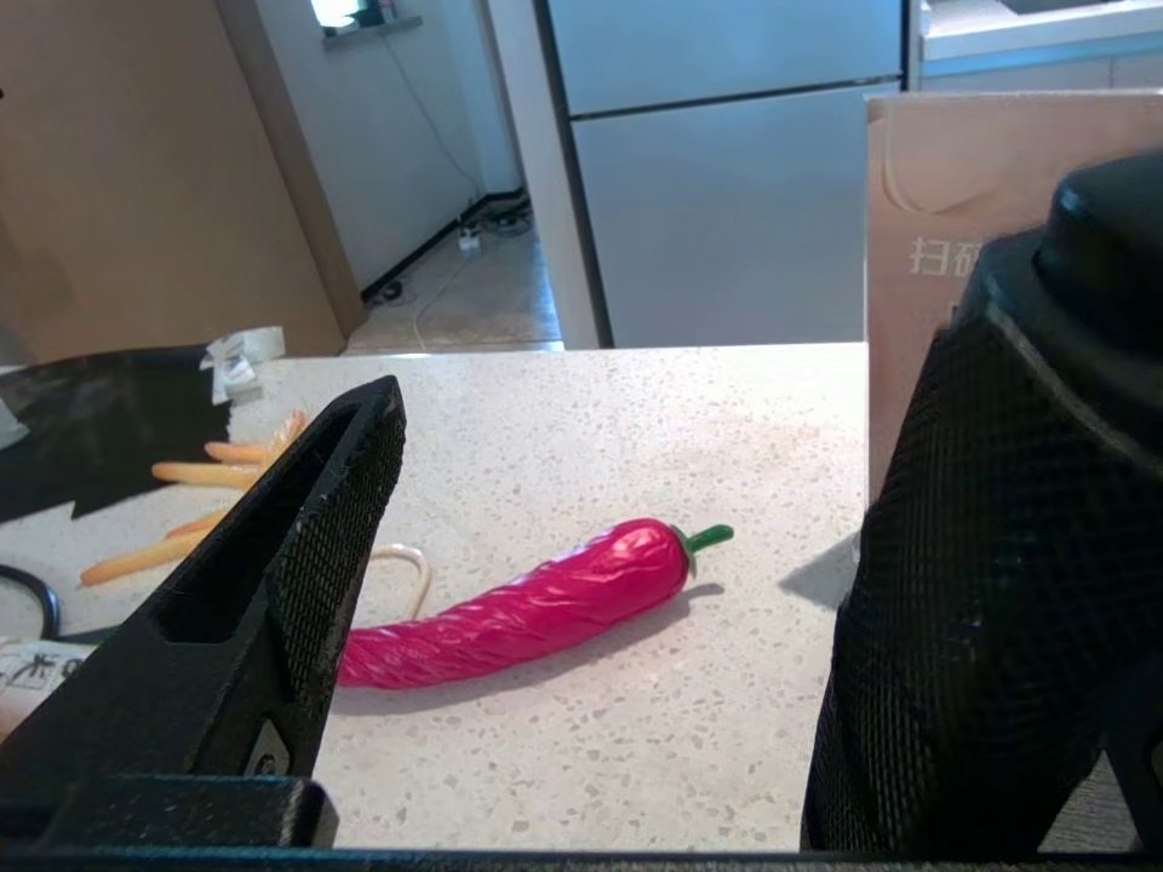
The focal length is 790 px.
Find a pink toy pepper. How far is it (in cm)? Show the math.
Pixel: (530, 619)
Edge pixels: (523, 575), (554, 651)
Span in pixels = sqrt((554 - 523)^2 + (651 - 575)^2) = 82 px
Physical span ≈ 2.8 cm
Depth = focal length * physical span / span in pixels = 790 * 2.8 / 82 = 27.0 cm
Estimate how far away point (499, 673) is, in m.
0.28
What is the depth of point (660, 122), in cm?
154.5
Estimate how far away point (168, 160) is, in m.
2.08
